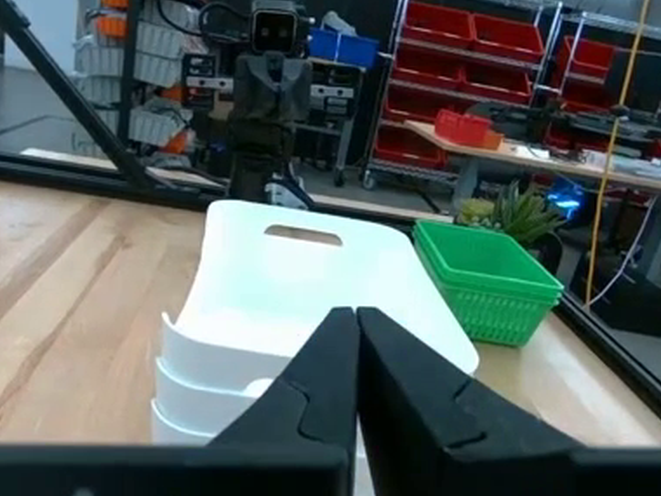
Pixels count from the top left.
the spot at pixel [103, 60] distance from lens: 2.400 m
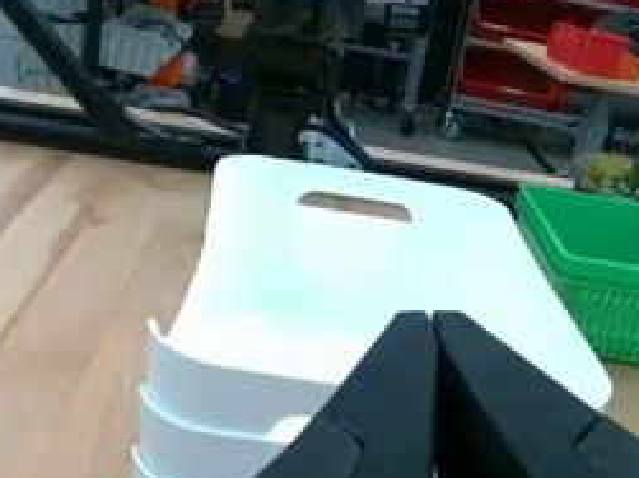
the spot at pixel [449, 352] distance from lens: 0.091 m
